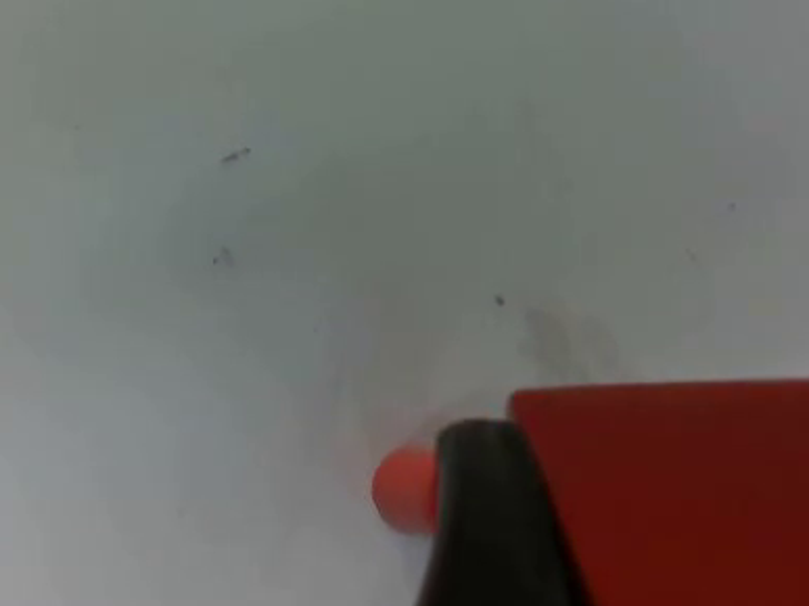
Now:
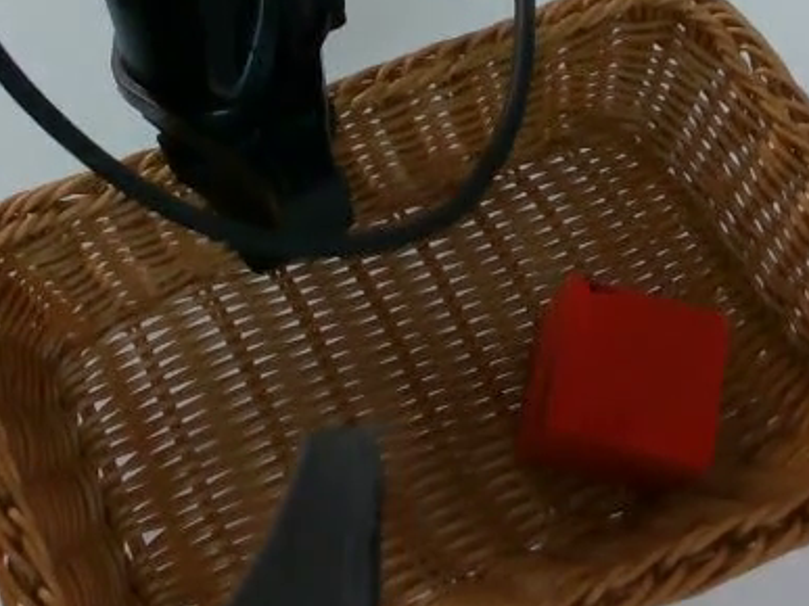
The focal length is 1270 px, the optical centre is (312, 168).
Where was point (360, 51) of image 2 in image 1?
out of view
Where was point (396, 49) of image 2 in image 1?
out of view
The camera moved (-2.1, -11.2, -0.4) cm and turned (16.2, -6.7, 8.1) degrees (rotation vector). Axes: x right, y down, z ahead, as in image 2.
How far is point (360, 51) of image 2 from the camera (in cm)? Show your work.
In image 1: out of view, so can't triangulate
Depth ≈ 59.5 cm
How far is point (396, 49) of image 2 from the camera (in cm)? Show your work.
In image 1: out of view, so can't triangulate
Depth ≈ 59.9 cm
